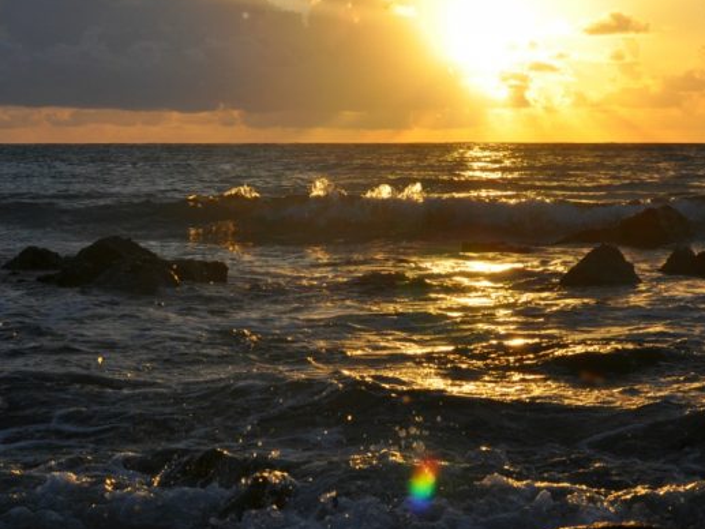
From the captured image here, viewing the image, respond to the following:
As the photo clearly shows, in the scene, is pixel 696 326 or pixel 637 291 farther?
pixel 637 291

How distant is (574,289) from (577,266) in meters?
1.03

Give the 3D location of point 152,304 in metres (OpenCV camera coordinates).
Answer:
(-3.10, 0.63, 18.74)

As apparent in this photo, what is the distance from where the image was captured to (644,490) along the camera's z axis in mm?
8407

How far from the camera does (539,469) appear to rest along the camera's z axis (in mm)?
9311

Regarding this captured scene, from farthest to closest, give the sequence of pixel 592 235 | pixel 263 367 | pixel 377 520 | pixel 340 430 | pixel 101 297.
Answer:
pixel 592 235, pixel 101 297, pixel 263 367, pixel 340 430, pixel 377 520

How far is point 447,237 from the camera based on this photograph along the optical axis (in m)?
34.5

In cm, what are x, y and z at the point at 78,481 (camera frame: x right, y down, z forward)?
(-203, 162, 901)

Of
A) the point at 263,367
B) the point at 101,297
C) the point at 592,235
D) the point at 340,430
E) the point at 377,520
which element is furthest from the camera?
the point at 592,235

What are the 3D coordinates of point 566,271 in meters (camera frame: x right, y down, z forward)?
(4.05, 0.14, 22.17)

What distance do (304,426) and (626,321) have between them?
23.2 feet

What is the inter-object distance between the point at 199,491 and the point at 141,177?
216 feet

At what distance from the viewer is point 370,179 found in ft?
236

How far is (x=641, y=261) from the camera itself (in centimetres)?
2536

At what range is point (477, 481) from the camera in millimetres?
8767

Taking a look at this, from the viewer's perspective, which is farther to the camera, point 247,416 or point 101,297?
point 101,297

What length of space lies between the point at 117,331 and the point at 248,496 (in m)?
7.91

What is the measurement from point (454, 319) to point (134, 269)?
641 cm

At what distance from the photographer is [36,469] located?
9495 mm

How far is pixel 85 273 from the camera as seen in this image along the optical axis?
21577mm

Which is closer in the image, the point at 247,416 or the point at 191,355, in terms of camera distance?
the point at 247,416

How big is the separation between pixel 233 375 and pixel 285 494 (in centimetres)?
440

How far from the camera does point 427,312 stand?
17.8 metres
